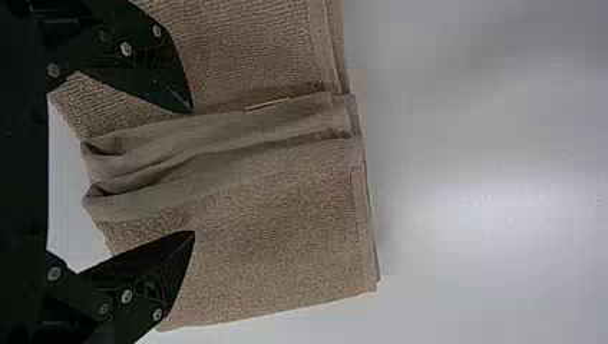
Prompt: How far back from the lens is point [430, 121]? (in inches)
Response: I'd say 8.7 inches.

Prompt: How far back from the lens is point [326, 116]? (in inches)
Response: I'd say 7.2 inches.

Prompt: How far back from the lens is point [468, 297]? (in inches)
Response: I'd say 11.7 inches.

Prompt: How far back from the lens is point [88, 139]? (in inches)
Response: I'd say 7.3 inches.

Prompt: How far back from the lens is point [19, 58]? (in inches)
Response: I'd say 3.4 inches.

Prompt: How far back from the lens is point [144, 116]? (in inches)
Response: I'd say 7.3 inches.

